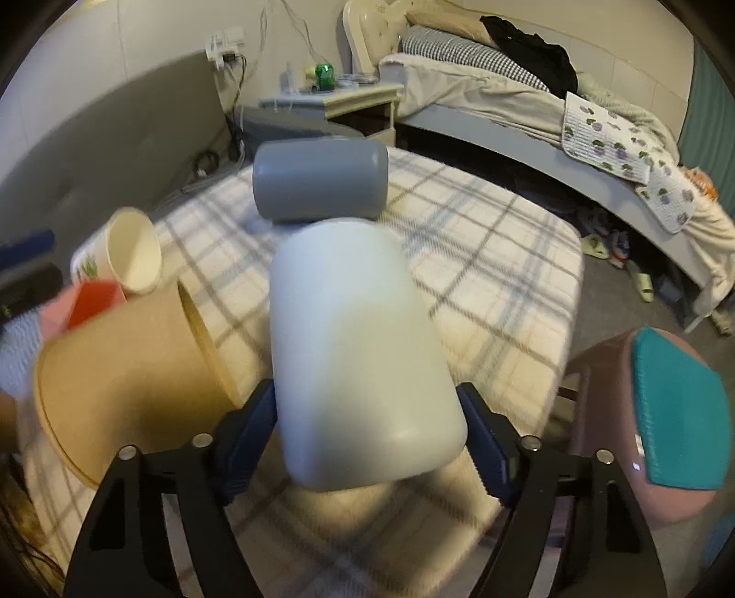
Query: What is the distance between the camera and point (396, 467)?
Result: Around 7.1 cm
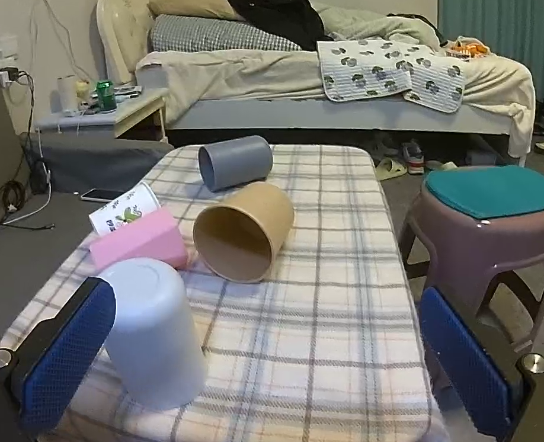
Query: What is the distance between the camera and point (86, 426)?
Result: Around 23.0 cm
